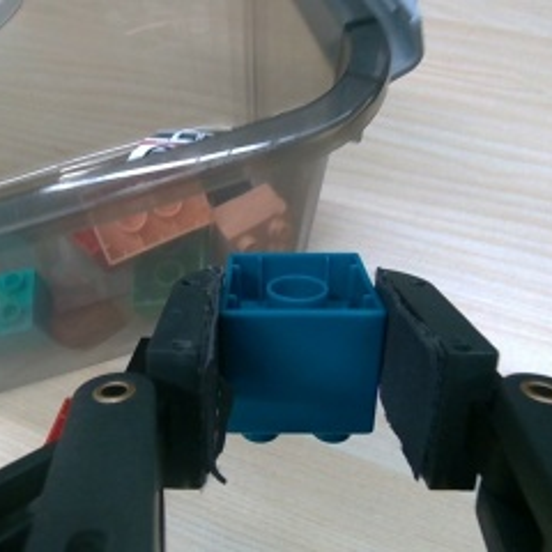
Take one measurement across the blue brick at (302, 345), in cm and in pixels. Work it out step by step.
Real span ~ 3.6 cm
Opposite edges: (302, 254), (302, 431)
Span in pixels = 431 - 254 = 177 px
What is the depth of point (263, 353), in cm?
9.1
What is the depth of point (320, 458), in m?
0.206
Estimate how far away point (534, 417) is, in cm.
6.4
